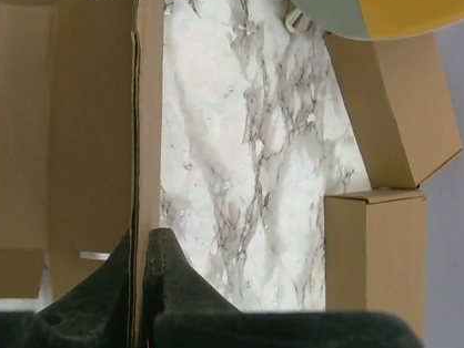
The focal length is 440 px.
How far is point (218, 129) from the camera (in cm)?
39.4
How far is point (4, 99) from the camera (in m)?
0.304
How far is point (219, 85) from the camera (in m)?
0.392
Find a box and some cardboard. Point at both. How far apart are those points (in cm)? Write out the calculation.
Box: at (374, 228), depth ≈ 42.0 cm
Cardboard: at (392, 81), depth ≈ 42.5 cm
Difference in the image plane ≈ 14.5 cm
Depth difference = 42.5 − 42.0 = 0.5 cm
Distance = √(difference in the image plane² + depth difference²) = √(14.5² + 0.5²) = 14.5 cm
